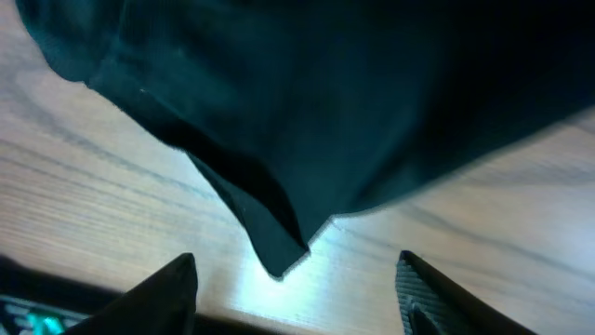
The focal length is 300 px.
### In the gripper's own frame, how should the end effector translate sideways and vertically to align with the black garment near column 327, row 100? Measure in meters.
0.012 m to the right, 0.046 m up.

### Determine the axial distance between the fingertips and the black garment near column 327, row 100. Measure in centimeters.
4.2 cm.

